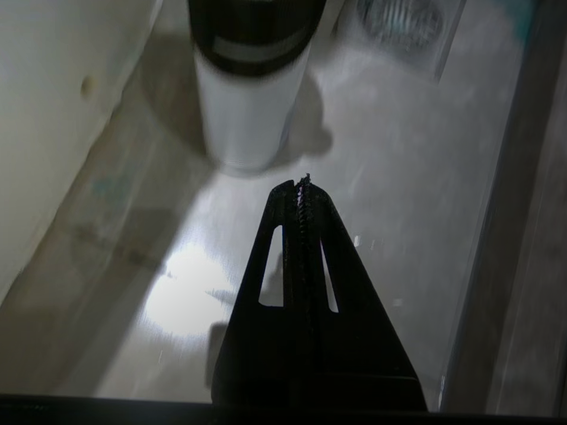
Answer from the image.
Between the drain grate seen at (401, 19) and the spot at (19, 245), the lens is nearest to the spot at (19, 245).
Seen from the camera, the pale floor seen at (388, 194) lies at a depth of 0.323 m.
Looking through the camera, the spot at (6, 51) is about 0.171 m away.
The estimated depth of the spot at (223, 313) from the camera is 0.287 m.
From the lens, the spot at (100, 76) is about 0.267 m away.
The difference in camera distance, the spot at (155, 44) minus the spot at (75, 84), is 0.085 m.
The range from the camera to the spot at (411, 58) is 0.359 m.
